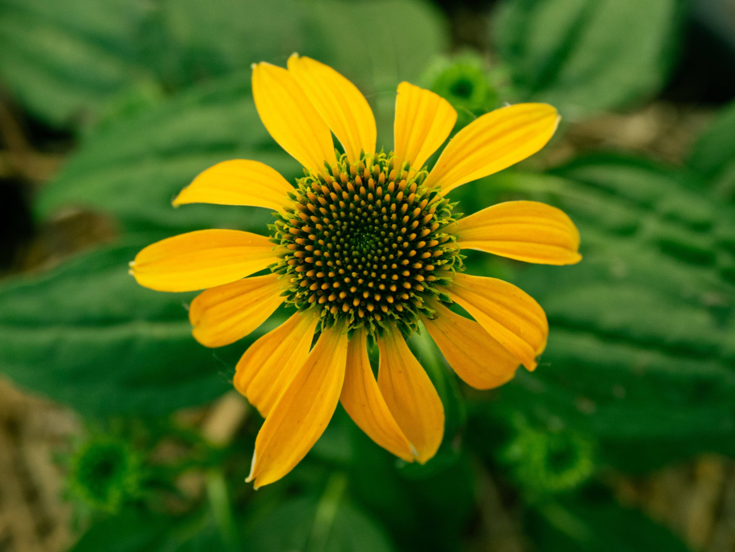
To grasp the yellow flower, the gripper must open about 6.7 cm.
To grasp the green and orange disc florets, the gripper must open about 3.1 cm.
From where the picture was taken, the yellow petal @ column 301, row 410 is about 12.9 cm away.
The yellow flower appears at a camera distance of 14.2 cm.
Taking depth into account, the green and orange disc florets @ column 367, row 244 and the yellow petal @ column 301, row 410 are 3.3 cm apart.
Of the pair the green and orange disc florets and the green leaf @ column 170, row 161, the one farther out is the green leaf.
